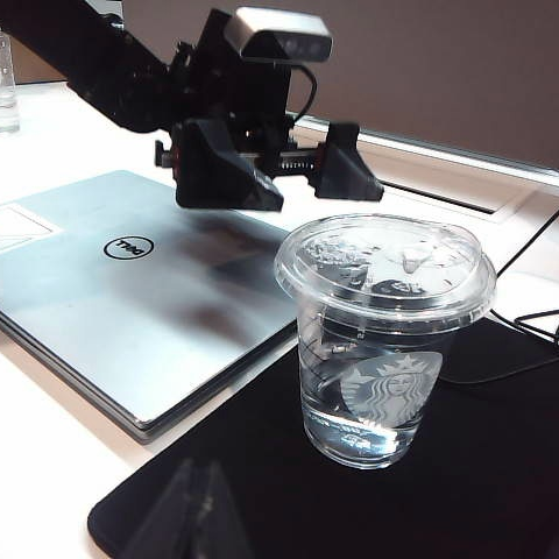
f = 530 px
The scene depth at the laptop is 36.5 cm.
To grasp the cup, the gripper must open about 8.1 cm.
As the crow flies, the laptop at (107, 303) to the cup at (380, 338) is 21.3 cm.
